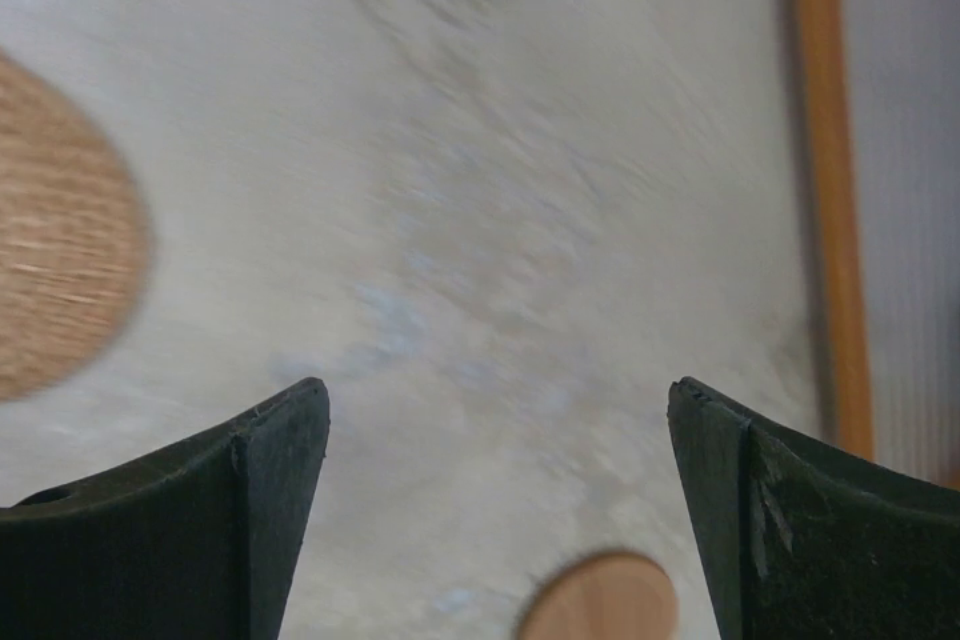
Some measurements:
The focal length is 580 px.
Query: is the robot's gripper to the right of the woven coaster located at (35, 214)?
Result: Yes.
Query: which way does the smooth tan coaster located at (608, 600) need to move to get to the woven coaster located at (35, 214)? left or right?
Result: Left.
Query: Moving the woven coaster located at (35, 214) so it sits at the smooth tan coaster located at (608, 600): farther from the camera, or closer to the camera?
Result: Farther.
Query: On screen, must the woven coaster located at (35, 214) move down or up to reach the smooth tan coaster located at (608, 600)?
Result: Down.
